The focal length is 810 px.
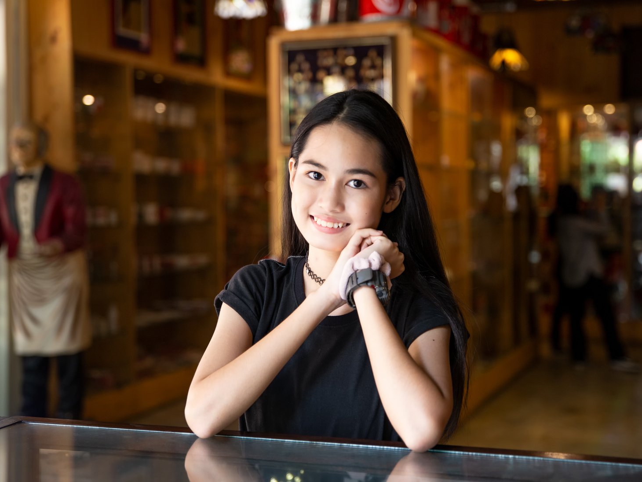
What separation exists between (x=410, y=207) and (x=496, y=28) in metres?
7.96

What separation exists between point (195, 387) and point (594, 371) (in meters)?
6.33

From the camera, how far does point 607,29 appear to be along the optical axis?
7.34 m

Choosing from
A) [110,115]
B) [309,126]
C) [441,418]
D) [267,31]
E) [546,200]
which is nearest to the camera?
[441,418]

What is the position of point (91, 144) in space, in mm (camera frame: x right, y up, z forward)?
(-1489, 624, 5291)

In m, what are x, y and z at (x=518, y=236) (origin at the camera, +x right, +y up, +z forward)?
(1.80, 0.04, 7.39)

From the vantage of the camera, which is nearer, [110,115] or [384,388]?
[384,388]

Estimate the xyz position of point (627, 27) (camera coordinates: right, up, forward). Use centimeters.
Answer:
(328, 227, 864)

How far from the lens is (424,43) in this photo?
475cm

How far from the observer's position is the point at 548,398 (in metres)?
6.19

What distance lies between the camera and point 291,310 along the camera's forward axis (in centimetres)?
168

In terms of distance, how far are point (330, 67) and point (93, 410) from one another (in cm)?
257

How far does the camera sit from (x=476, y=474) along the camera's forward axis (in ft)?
3.80

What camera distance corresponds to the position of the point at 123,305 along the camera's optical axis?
5496 millimetres

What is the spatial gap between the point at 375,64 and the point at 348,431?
321 centimetres

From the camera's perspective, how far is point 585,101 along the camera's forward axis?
348 inches

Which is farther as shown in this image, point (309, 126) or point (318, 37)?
point (318, 37)

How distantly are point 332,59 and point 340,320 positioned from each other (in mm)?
3086

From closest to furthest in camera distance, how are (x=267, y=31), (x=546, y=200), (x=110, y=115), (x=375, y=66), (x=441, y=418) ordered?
(x=441, y=418) → (x=375, y=66) → (x=110, y=115) → (x=267, y=31) → (x=546, y=200)

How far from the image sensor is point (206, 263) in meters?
6.42

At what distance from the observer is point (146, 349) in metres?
6.07

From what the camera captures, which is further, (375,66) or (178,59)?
(178,59)

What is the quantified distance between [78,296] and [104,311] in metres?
0.78
